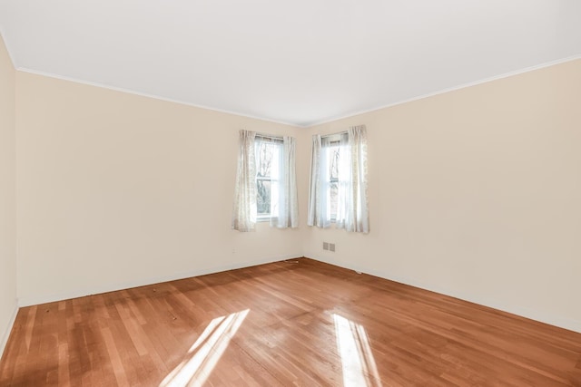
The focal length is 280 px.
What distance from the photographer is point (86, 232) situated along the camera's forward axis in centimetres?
333

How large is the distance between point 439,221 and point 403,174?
0.79 metres

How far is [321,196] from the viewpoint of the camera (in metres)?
4.96

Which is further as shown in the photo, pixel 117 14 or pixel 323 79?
pixel 323 79

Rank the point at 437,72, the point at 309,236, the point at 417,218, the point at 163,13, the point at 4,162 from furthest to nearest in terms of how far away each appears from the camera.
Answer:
the point at 309,236 > the point at 417,218 > the point at 437,72 > the point at 4,162 > the point at 163,13

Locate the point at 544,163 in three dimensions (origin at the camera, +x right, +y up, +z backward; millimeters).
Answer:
(2528, 298, -2789)

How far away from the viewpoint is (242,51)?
8.39ft

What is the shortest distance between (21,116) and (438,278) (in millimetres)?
5127

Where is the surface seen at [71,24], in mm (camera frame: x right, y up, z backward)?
(-1705, 1320, -2178)

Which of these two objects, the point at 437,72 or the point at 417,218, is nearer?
the point at 437,72

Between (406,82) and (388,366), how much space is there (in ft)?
9.56

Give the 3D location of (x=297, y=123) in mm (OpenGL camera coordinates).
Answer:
(129, 1321, -5293)

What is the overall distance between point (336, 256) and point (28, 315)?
4.00m

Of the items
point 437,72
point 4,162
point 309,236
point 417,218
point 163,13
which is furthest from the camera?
point 309,236

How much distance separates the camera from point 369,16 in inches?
80.5

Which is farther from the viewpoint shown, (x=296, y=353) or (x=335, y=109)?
(x=335, y=109)

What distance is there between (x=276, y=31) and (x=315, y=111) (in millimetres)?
2302

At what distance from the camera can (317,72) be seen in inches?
117

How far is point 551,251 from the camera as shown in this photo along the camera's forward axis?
108 inches

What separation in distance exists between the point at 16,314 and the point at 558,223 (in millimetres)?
5387

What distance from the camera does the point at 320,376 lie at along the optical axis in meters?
1.93

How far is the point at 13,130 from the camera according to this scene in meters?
2.79

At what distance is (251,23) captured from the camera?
6.99 ft
